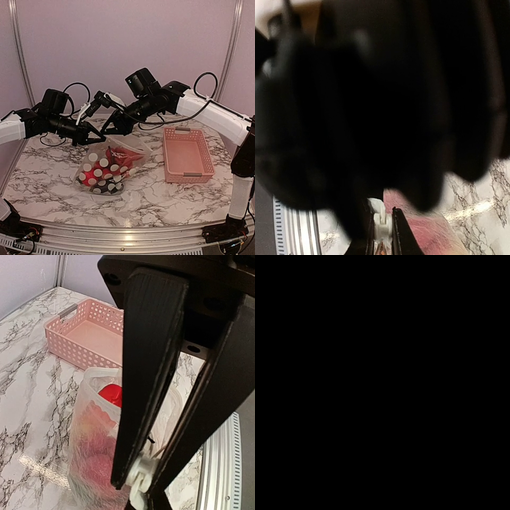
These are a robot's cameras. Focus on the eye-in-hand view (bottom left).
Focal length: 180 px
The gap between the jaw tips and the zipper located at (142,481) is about 3.2cm.
